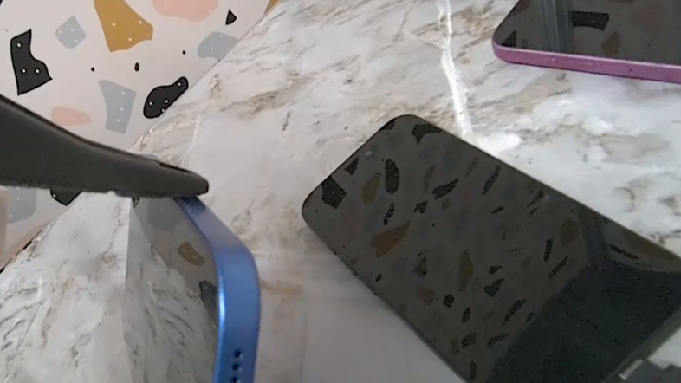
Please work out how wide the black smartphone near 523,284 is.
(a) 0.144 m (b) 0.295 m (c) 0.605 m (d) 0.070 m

(d) 0.070 m

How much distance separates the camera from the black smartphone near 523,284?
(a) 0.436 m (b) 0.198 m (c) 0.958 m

(b) 0.198 m

